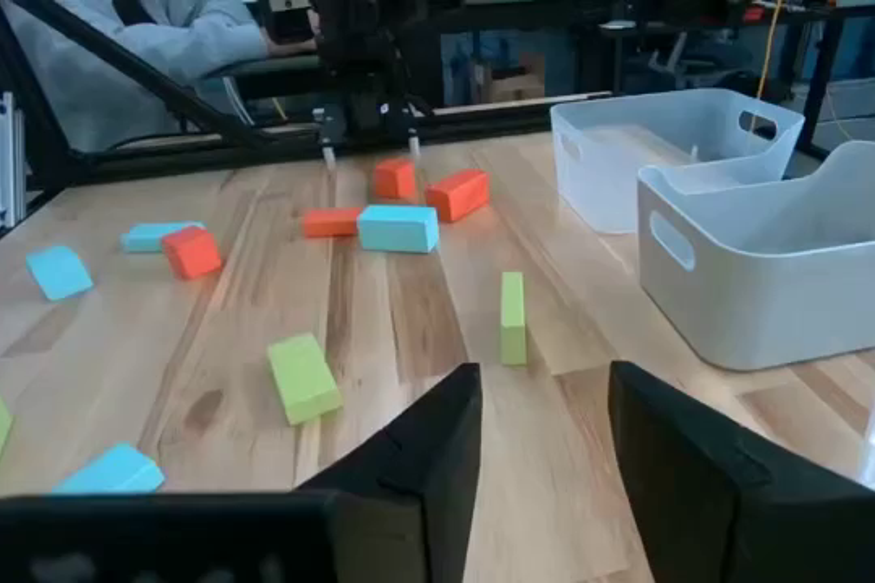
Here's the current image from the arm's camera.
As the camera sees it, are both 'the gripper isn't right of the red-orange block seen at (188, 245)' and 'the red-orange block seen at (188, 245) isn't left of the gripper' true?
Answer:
No
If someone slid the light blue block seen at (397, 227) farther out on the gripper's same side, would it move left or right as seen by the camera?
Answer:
Left
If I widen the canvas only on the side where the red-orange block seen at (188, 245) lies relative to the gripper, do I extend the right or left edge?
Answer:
Left
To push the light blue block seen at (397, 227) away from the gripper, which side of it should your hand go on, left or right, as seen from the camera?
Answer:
Right
